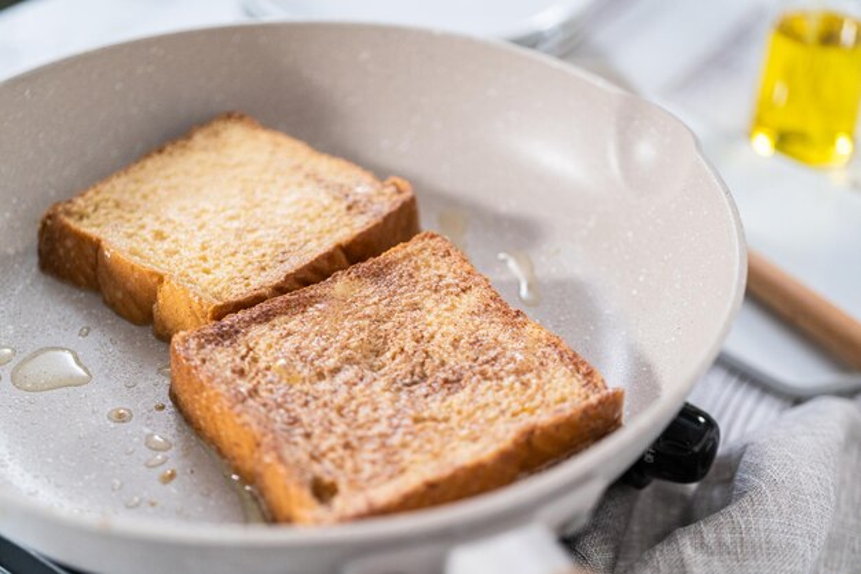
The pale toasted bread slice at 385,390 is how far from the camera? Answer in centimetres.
47.4 centimetres.
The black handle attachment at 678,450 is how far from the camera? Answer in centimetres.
49.2 centimetres.
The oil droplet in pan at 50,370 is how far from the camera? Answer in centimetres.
51.3 centimetres.
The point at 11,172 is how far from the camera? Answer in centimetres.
56.9 centimetres.
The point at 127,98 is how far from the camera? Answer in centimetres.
59.7 centimetres.
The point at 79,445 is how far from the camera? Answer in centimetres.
48.6 centimetres.
